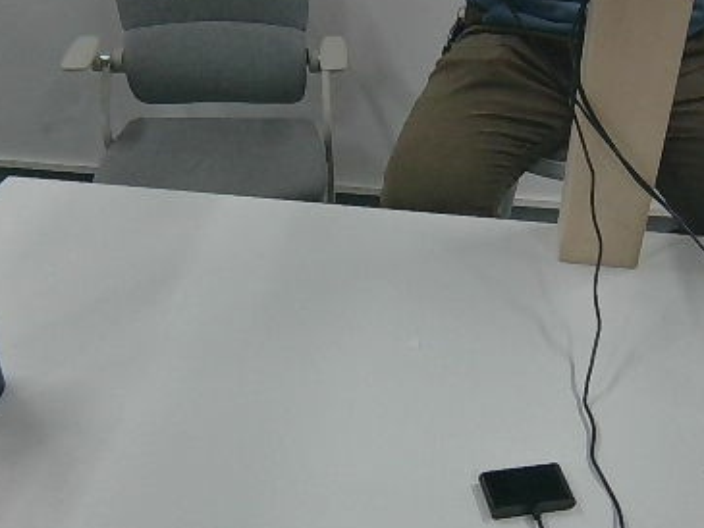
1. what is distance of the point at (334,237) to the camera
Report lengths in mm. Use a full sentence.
Looking through the camera, the point at (334,237) is about 1113 mm away.
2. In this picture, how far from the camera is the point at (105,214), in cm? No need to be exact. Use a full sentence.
Measured from the camera, the point at (105,214) is 116 cm away.
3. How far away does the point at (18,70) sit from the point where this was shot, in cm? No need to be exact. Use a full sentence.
The depth of the point at (18,70) is 249 cm.
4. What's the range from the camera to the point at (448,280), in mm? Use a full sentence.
The z-distance from the camera to the point at (448,280) is 1035 mm.
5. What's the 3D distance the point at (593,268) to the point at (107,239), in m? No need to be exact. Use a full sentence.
Taking depth into account, the point at (593,268) and the point at (107,239) are 0.59 m apart.
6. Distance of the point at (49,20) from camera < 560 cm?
Yes
